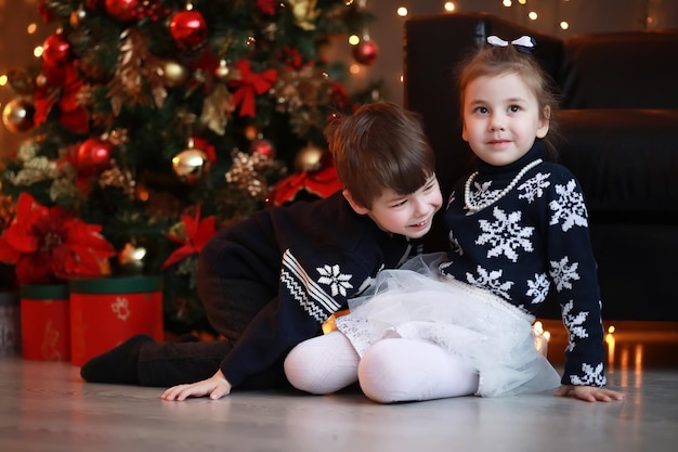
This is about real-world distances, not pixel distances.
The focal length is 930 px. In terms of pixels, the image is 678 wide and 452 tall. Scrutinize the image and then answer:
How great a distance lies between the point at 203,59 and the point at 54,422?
105cm

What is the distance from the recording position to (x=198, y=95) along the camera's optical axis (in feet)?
6.82

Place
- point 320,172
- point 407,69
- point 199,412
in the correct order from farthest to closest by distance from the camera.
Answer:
1. point 320,172
2. point 407,69
3. point 199,412

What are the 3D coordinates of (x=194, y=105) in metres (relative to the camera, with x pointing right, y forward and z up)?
(-0.33, 2.09, 0.27)

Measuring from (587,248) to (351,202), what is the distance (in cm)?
36

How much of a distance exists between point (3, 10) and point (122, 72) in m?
1.07

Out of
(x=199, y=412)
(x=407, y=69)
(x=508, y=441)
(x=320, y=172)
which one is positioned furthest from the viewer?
(x=320, y=172)

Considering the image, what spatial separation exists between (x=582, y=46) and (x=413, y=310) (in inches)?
42.6

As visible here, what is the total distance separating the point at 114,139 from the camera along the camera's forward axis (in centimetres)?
206

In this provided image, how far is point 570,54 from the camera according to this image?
7.25ft

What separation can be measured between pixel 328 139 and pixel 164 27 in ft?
2.52

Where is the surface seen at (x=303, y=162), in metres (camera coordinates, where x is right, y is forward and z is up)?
(-0.08, 2.03, 0.14)

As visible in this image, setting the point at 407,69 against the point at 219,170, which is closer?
the point at 407,69

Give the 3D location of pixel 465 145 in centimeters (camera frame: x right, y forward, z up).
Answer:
(23, 167, 14)

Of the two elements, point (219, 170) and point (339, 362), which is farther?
point (219, 170)

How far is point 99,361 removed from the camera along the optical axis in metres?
1.58

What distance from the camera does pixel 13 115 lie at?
2.28 meters

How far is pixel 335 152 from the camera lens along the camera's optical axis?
142 cm

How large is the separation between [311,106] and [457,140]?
0.50 meters

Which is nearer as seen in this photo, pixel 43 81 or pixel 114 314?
pixel 114 314

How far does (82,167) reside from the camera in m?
2.06

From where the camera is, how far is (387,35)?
9.14 ft

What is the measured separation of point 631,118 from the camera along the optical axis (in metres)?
1.58
